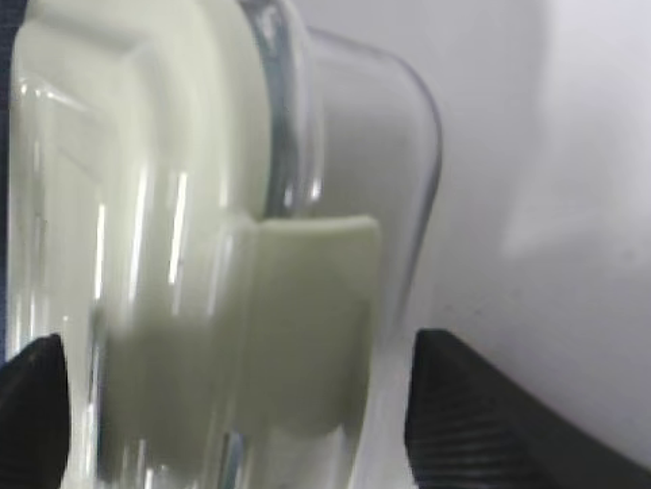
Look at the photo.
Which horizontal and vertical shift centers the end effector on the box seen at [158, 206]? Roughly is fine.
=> left: 1 cm and up: 4 cm
